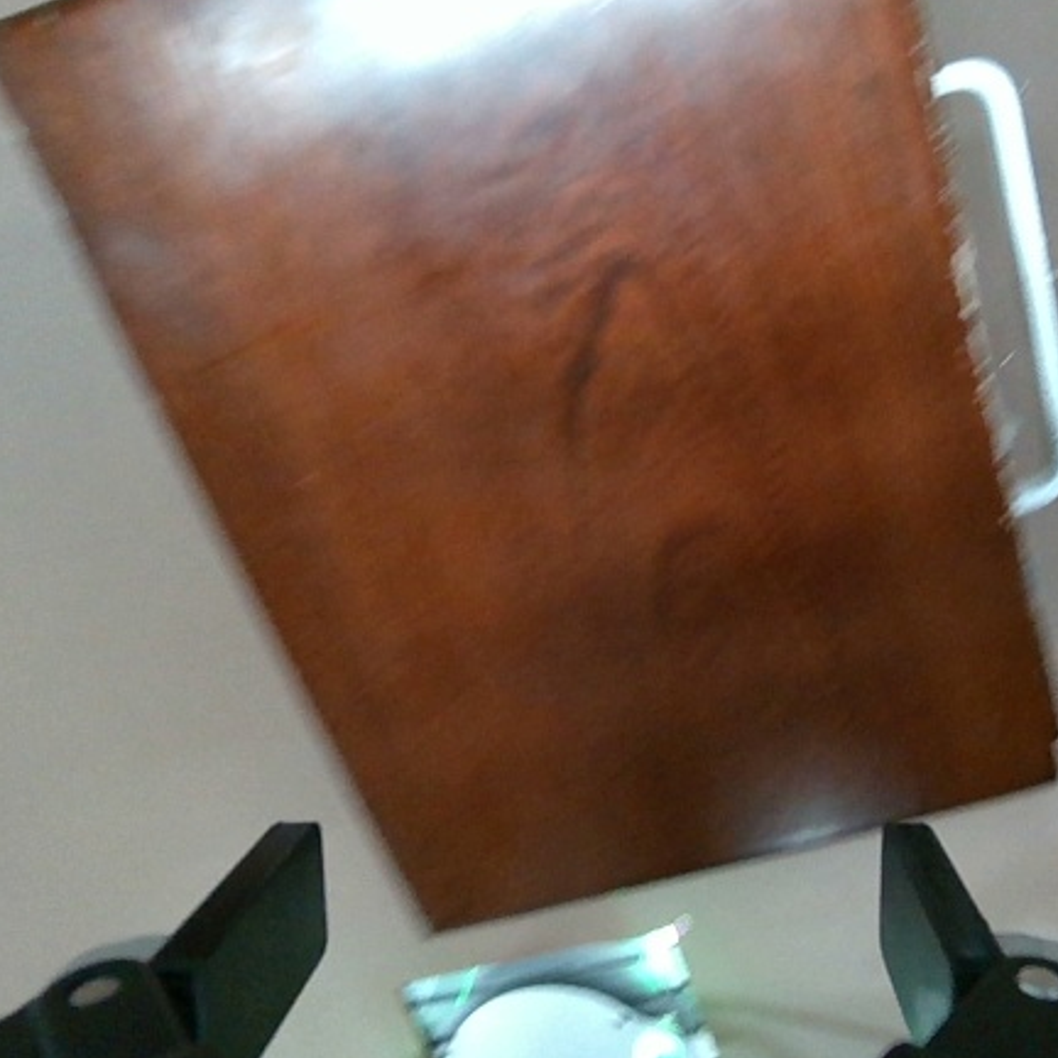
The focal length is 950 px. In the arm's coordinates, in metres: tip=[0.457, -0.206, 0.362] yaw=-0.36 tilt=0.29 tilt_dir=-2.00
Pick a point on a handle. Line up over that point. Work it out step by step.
Handle: pixel (975, 74)
Where the gripper would land: (640, 504)
Gap right in the image ~ 0.155 m
Gap up in the image ~ 0.134 m
Image right, in the arm's axes = (cos(yaw), sin(yaw)) = (cos(-0.36), sin(-0.36)) = (0.936, -0.352)
Image up, in the arm's axes = (-sin(yaw), cos(yaw)) = (0.352, 0.936)
Move = gap right * image right + gap up * image up = 0.155 * (0.936, -0.352) + 0.134 * (0.352, 0.936) = (0.192, 0.071) m
New position = tip + move = (0.457, -0.206) + (0.192, 0.071) = (0.649, -0.135) m
Length of the move = sqrt(0.192**2 + 0.071**2) = 0.205 m
Lined up before moving (within 0.02 m)? 0.205 >= 0.02, so no
